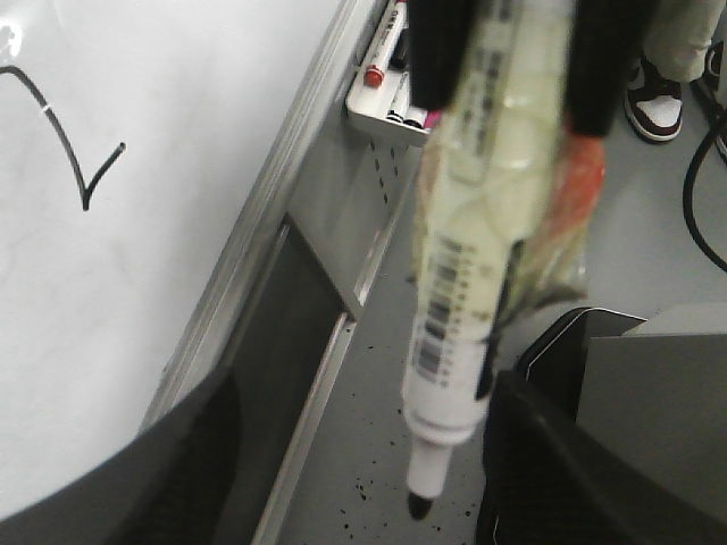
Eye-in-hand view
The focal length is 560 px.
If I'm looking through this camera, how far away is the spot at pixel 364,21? 0.310 metres.
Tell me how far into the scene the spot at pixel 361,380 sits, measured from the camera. 1.077 metres.
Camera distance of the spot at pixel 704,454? 0.532 metres.
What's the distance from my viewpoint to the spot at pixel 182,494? 0.080 metres.
